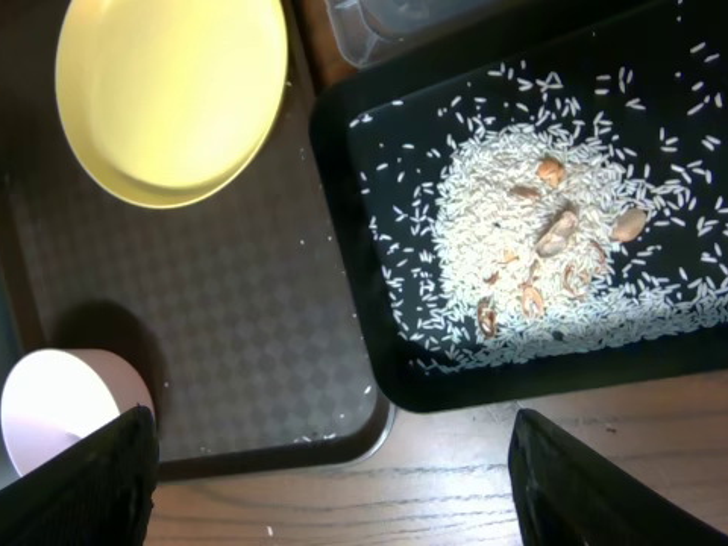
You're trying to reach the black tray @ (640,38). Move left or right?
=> right
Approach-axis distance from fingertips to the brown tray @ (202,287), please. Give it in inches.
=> about 10in
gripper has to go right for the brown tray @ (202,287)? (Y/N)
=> N
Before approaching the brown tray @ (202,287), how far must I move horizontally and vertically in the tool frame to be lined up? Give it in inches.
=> 4in to the left and 3in down
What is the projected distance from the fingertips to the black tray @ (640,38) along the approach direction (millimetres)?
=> about 204mm
